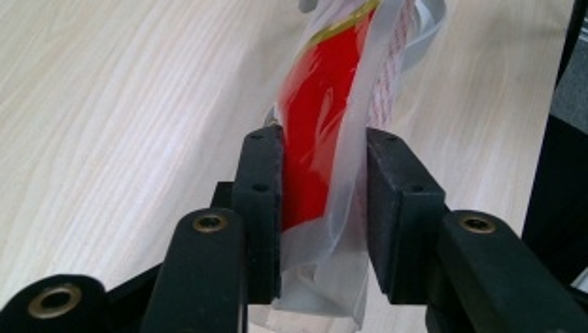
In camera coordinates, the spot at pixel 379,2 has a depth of 109 mm.
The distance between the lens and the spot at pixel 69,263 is 295 mm.
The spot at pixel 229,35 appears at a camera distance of 369 mm.
